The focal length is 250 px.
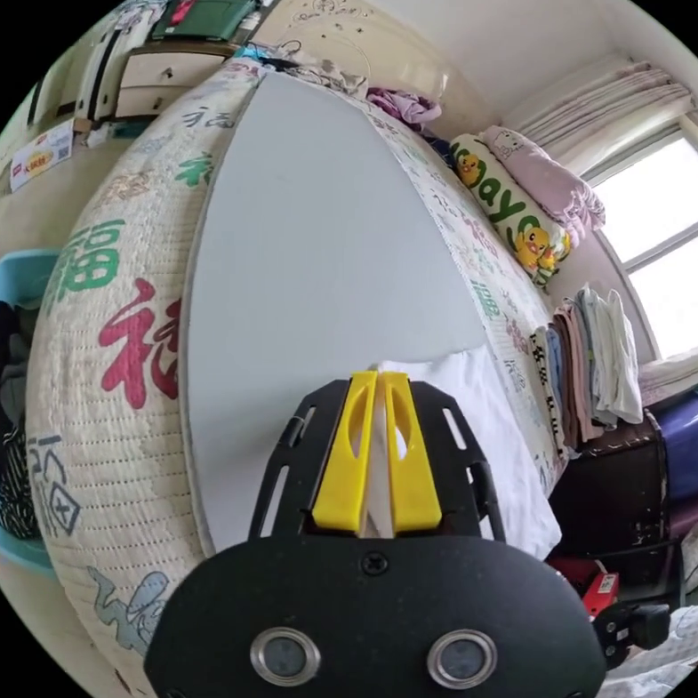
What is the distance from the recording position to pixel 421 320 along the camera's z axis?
31.6 centimetres

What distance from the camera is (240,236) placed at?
222 millimetres

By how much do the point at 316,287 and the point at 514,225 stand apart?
1252 millimetres

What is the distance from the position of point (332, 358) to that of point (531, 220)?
128.1 centimetres

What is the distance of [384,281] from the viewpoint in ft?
1.01

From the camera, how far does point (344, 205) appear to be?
0.34 m

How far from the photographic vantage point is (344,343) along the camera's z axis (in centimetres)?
23.3

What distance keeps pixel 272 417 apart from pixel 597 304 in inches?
33.74

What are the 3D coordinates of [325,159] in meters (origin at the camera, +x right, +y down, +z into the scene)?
(-0.052, -0.347, 0.387)

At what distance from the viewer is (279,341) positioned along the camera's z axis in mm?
199

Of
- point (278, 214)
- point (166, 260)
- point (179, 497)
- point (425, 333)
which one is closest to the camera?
point (179, 497)

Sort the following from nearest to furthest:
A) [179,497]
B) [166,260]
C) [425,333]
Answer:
[179,497] → [166,260] → [425,333]

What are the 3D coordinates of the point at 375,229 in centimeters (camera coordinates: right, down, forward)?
(3.7, -18.1, 35.6)

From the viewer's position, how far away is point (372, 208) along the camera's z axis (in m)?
0.38

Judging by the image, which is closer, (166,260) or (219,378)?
(219,378)

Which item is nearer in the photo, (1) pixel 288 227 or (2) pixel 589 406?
(1) pixel 288 227

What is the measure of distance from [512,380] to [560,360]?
0.28 meters

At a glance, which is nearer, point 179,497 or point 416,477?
point 416,477

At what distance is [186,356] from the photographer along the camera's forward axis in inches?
6.40

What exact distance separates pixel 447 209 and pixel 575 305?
0.50m

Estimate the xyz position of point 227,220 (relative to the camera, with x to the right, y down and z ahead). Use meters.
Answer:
(-0.126, -0.130, 0.221)

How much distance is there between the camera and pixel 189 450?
0.14m

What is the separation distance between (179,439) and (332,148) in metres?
0.56
